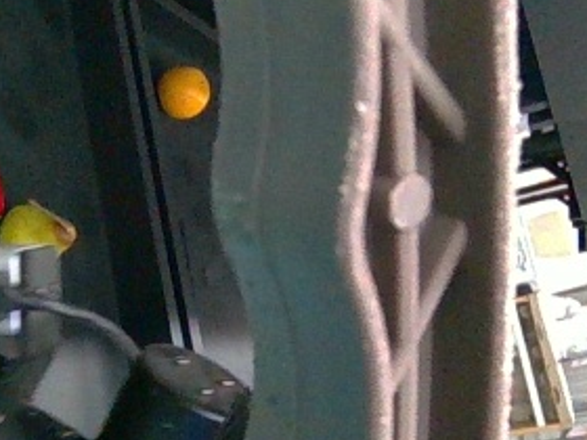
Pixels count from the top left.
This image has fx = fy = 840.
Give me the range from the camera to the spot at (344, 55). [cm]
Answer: It's about 6.2 centimeters away.
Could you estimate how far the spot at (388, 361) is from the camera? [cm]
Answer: Estimated at 6.5 centimeters.
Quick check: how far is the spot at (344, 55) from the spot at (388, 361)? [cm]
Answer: Straight line: 2.3 centimeters.
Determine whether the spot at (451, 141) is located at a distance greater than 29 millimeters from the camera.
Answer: Yes
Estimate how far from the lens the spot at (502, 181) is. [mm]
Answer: 67 millimeters.
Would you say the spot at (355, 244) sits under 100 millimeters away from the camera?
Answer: Yes
